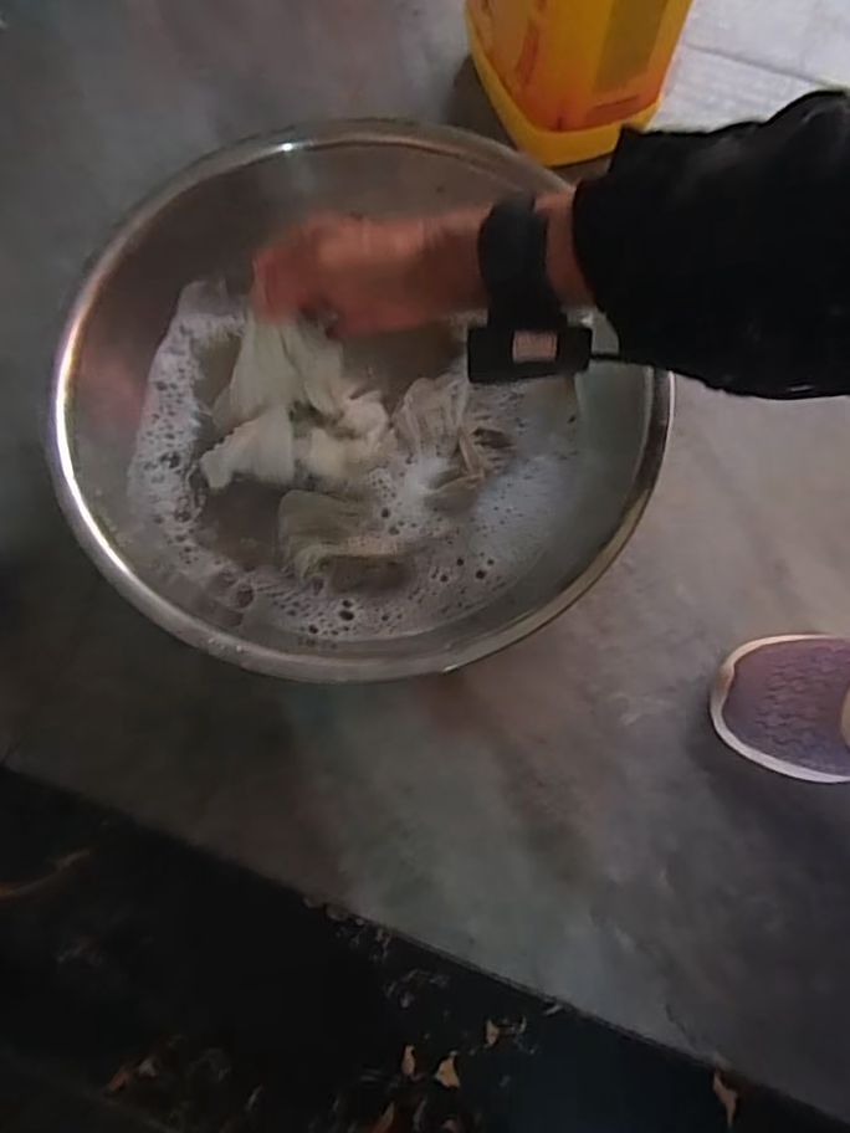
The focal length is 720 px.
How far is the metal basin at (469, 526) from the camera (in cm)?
50.9
